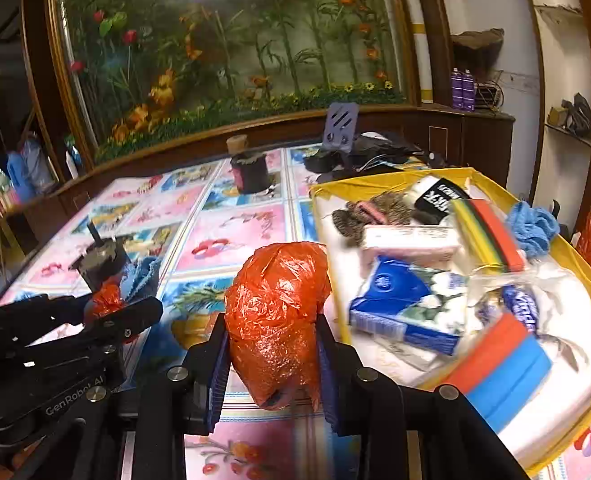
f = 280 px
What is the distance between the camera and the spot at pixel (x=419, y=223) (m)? I'd say 0.274 m.
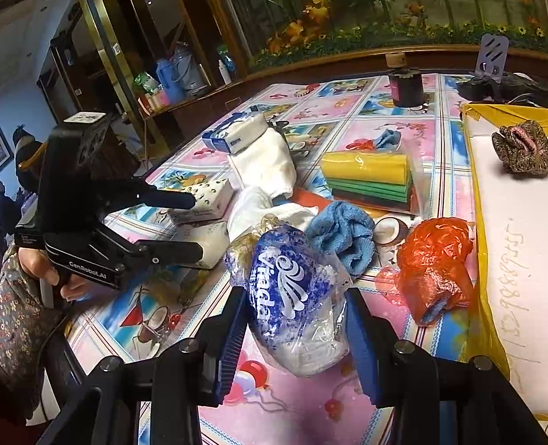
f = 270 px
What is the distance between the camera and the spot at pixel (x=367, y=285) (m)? I'd say 0.175 m.
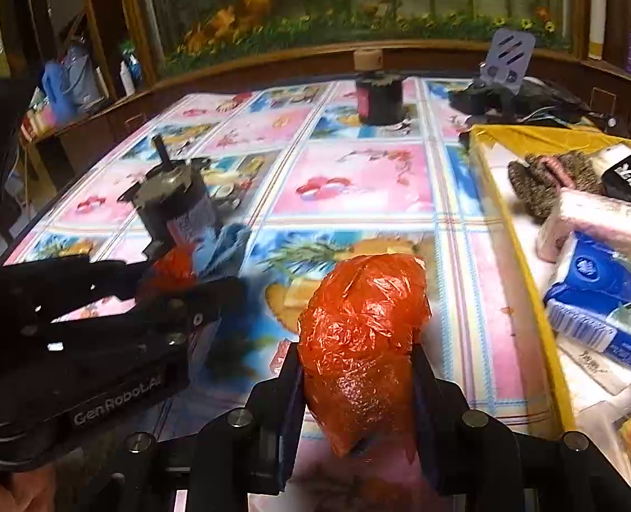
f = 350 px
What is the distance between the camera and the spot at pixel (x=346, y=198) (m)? I'd say 0.276 m.
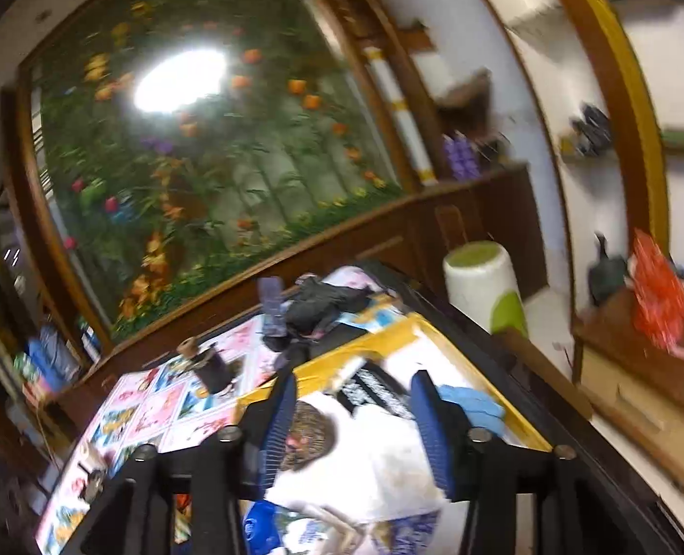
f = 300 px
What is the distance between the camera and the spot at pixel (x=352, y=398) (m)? I'd say 0.249 m.
